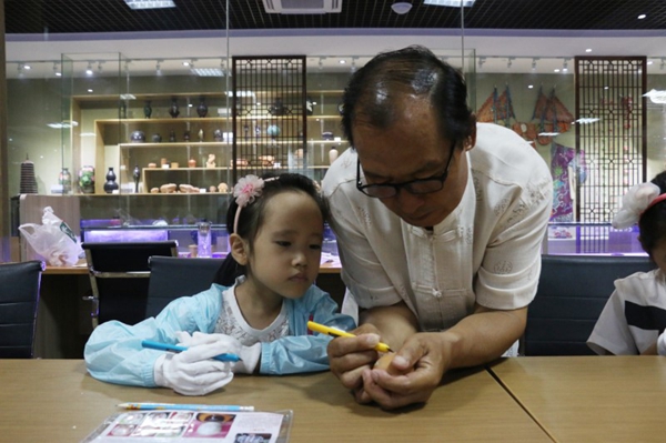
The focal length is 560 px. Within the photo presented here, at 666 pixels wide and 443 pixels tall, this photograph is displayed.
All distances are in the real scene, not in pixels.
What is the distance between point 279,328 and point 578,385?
69cm

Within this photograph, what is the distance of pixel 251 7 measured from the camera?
19.0 feet

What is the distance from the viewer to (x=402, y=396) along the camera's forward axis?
842 millimetres

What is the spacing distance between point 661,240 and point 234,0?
5.09m

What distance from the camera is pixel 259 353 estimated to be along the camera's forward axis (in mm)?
1058

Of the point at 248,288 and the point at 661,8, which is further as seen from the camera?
the point at 661,8

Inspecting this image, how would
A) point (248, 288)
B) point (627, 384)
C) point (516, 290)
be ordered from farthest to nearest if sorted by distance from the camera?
point (248, 288) > point (516, 290) > point (627, 384)

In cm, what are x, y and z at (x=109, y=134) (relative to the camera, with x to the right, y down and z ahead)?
(-290, -112, 721)

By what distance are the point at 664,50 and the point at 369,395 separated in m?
6.81

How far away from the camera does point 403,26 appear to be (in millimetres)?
6336

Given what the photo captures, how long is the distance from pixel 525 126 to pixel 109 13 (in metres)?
4.71

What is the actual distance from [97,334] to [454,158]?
74 cm

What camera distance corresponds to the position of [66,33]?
6.53 m

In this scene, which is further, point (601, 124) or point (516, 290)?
point (601, 124)

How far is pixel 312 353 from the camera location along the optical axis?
3.54ft

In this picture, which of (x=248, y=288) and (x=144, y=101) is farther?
(x=144, y=101)

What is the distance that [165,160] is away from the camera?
7.01 m

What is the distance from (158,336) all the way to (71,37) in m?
6.58

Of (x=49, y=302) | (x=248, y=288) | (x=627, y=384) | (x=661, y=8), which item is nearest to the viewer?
(x=627, y=384)

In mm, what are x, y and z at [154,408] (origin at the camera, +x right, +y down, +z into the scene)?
(-270, 283, 843)

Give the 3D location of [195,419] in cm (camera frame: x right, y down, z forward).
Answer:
(-20, 28, 79)

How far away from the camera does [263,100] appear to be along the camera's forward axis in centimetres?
671

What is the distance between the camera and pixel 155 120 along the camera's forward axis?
23.1ft
